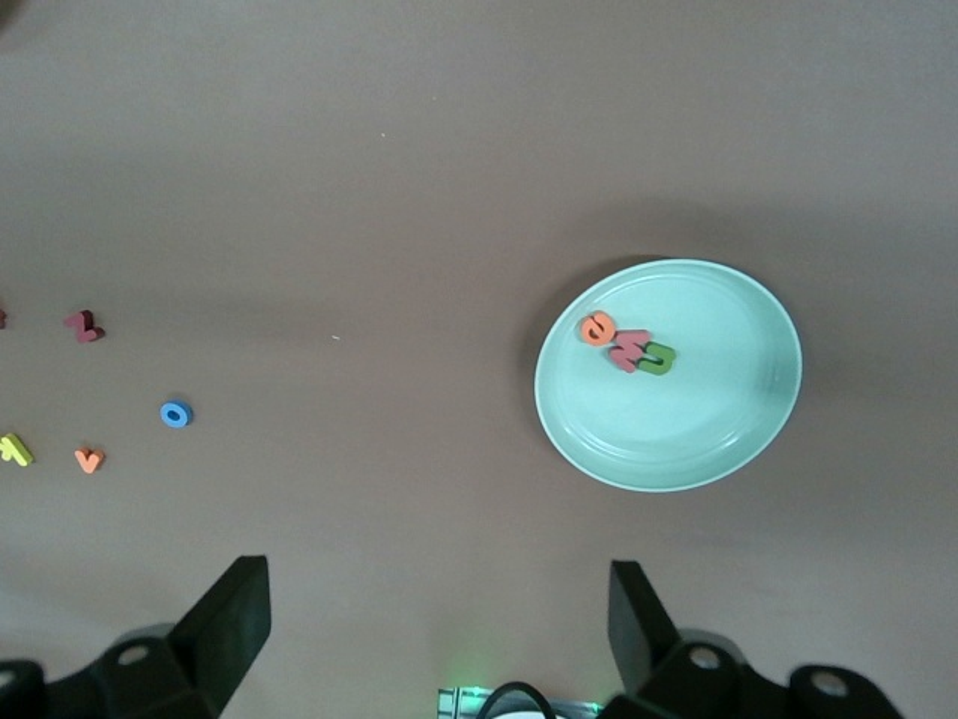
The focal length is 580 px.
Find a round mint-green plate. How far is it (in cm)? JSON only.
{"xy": [674, 430], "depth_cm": 48.1}
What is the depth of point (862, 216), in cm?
40.1
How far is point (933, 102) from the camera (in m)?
0.368
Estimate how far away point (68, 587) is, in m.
0.632
